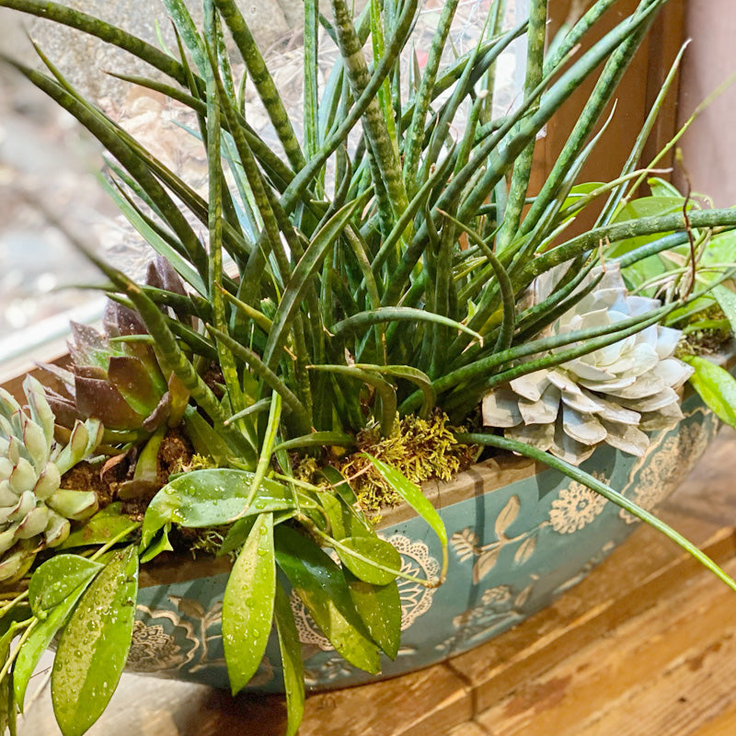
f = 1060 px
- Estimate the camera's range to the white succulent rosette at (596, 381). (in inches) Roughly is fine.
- The white succulent rosette at (596, 381) appears at a camera distance of 24 inches.
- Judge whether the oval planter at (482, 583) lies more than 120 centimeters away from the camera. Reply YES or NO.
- NO
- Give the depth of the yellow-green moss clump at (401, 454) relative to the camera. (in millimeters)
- In this image, the depth of the yellow-green moss clump at (401, 454) is roughly 586 millimeters.
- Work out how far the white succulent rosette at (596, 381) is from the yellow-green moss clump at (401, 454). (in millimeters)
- The 3D distance between the white succulent rosette at (596, 381) and the yellow-green moss clump at (401, 454) comes to 119 millimeters.
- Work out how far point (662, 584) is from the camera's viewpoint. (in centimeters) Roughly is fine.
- From the viewpoint of this photo, point (662, 584) is 76 centimeters away.
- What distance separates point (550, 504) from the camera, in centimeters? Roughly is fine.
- Measured from the camera, point (550, 504) is 61 centimeters away.
